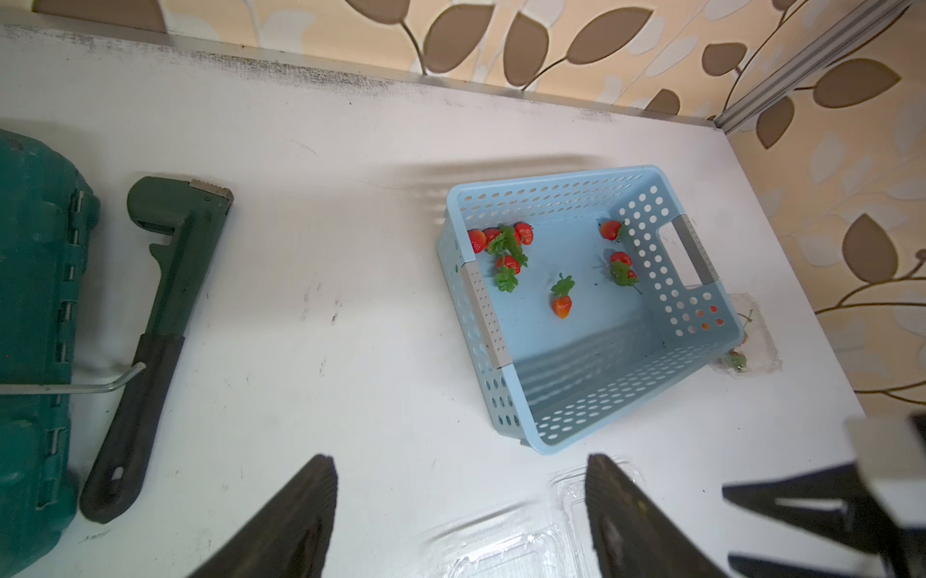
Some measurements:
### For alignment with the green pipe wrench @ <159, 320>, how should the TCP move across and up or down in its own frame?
Left by 8.5 in, then down by 1.4 in.

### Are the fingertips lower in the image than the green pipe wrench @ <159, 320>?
Yes.

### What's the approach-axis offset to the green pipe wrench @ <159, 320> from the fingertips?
5.3 in.

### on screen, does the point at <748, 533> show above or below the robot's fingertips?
Below.

